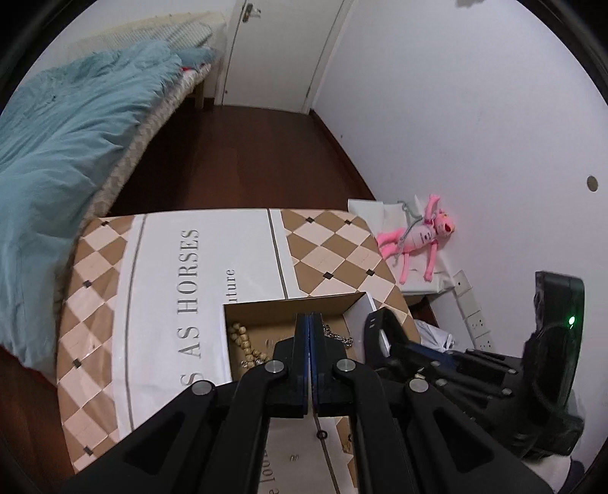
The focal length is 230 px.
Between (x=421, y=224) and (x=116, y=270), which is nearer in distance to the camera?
(x=116, y=270)

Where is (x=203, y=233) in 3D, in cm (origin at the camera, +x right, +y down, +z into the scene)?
(-16.0, -4.0, 34.0)

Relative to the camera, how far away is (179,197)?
3.053 ft

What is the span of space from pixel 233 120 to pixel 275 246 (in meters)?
1.662

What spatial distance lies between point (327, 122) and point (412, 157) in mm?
1069

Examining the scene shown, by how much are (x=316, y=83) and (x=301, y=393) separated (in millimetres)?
2321

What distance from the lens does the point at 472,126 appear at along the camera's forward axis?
1.916 feet

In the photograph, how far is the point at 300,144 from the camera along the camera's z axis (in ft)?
5.020

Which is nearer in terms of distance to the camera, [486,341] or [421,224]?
[486,341]

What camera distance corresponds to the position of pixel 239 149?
1.286m

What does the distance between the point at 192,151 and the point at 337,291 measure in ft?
4.170

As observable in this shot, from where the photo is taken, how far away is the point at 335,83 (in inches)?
58.31

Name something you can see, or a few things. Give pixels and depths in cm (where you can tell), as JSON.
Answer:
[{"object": "silver chain", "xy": [331, 334]}, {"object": "checkered tabletop", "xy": [333, 251], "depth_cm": 39.7}, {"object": "pink plush toy", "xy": [421, 238], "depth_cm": 78.2}, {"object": "wooden bead bracelet", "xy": [247, 344]}, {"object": "cardboard box", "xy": [288, 302], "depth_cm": 24.7}]

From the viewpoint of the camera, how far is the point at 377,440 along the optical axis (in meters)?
0.044

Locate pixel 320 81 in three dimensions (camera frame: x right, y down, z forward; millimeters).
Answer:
(134, -1624, 1689)

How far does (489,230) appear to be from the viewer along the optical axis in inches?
23.57

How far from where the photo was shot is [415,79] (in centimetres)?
77.2

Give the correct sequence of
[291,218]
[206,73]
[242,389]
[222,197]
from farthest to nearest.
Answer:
[206,73], [222,197], [291,218], [242,389]
